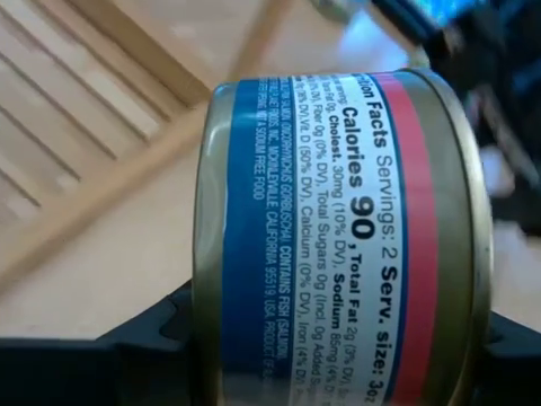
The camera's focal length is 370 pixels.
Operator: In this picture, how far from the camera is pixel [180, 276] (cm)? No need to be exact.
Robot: approx. 21 cm
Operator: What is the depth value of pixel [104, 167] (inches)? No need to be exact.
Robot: approx. 8 in
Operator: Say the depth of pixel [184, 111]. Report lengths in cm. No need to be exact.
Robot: approx. 27 cm
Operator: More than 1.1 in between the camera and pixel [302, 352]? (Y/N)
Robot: Y
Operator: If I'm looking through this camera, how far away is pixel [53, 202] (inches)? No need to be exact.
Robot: approx. 7 in
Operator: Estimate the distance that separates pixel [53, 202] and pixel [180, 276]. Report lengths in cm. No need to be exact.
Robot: approx. 8 cm
